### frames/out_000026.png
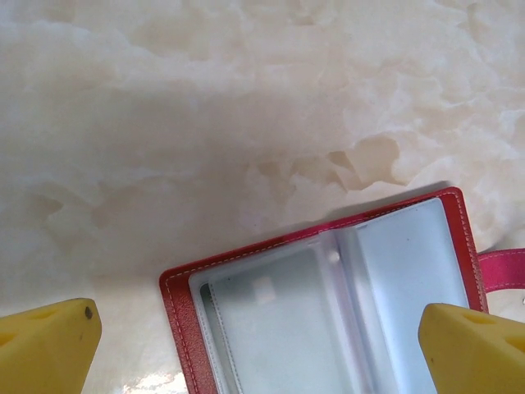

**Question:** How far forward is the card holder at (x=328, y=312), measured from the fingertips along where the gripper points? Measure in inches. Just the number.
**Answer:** 1.8

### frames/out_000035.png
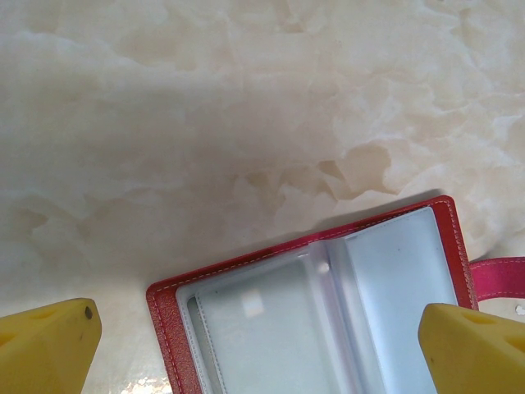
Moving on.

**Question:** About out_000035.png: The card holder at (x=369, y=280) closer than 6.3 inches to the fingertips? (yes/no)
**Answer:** Yes.

